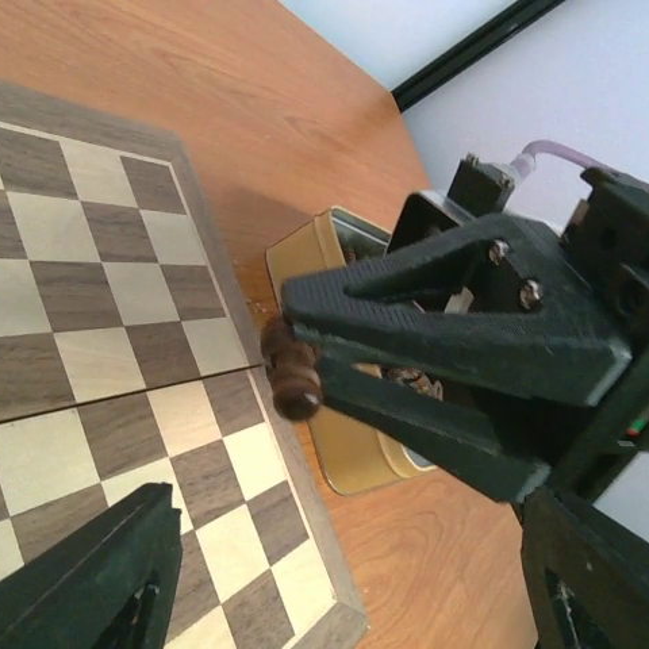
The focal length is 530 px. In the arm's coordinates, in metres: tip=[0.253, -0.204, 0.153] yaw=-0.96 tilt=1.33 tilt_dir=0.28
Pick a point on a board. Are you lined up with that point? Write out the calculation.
Board: at (88, 371)
Spot straight below the gripper: (30, 615)
Offset right in the image ≈ -0.011 m (measured parallel to the ground, though from here the point appears right of the landing spot)
Offset up in the image ≈ 0.081 m
Image right, in the arm's axes = (cos(yaw), sin(yaw)) = (cos(-0.96), sin(-0.96)) = (0.574, -0.819)
Image up, in the arm's axes = (-sin(yaw), cos(yaw)) = (0.819, 0.574)
Move = offset right × image right + offset up × image up = -0.011 × (0.574, -0.819) + 0.081 × (0.819, 0.574) = (0.060, 0.056) m
New position = tip + move = (0.253, -0.204) + (0.060, 0.056) = (0.313, -0.148) m
Length of the move = √(0.060² + 0.056²) = 0.082 m
Lined up (within 0.02 m)? 0.082 ≥ 0.02, so no
